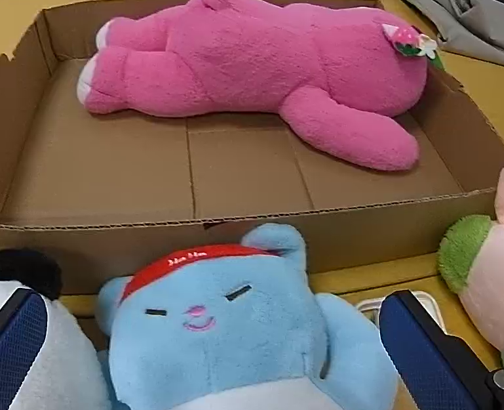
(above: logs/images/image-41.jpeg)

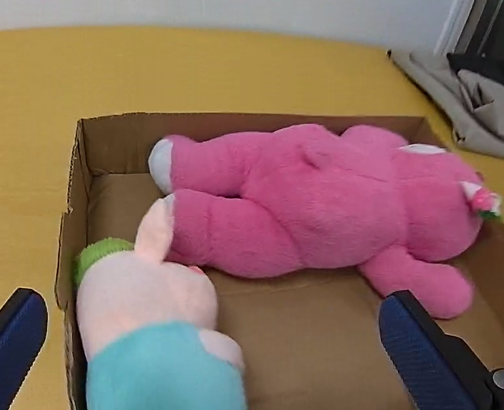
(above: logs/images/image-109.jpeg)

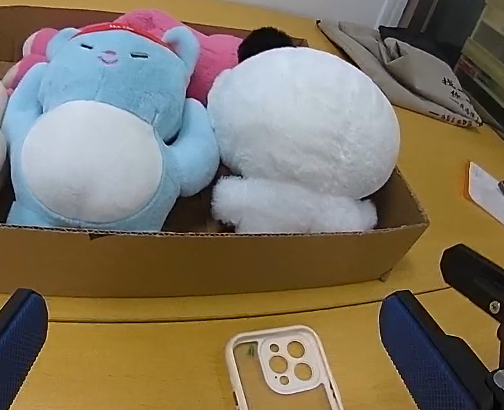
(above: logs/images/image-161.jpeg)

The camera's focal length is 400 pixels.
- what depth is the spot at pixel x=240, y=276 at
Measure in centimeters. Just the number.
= 29.6
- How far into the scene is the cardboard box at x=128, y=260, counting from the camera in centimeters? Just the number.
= 24.6
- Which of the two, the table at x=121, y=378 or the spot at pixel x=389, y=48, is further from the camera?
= spot at pixel x=389, y=48
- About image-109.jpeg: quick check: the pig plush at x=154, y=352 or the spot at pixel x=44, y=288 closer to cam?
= pig plush at x=154, y=352
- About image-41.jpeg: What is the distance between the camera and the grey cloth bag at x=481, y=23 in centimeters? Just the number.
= 63.6
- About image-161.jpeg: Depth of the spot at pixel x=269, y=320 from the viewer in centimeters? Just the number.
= 31.0
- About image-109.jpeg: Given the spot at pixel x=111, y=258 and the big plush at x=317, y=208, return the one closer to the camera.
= spot at pixel x=111, y=258
